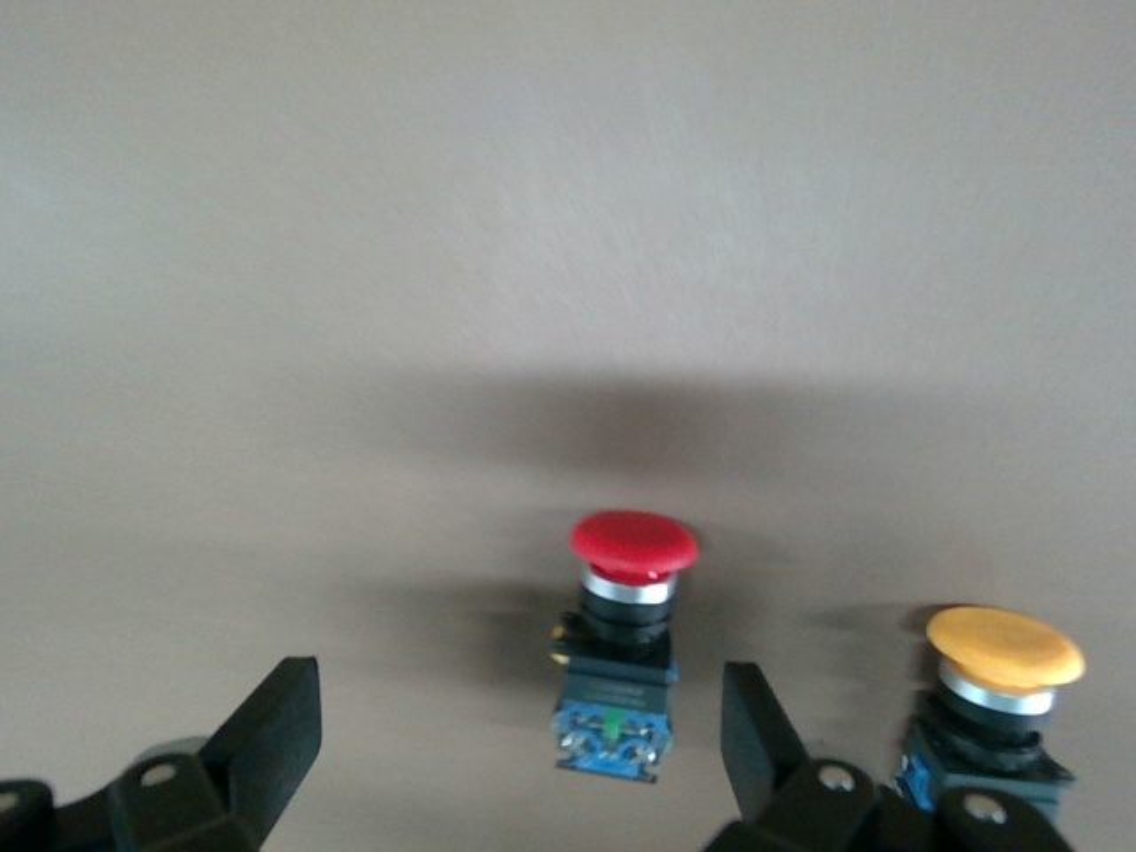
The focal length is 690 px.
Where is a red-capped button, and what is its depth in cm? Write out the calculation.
Location: (632, 549)
Opposite edges: (572, 547), (696, 547)
Size in the image = 696 - 572 = 124 px
Physical size ≈ 3.8 cm
Distance from the camera = focal length · physical size / size in the image = 690 · 3.8 / 124 = 21.1 cm
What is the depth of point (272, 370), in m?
0.233
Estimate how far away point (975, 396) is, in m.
0.207
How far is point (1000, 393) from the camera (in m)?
0.206
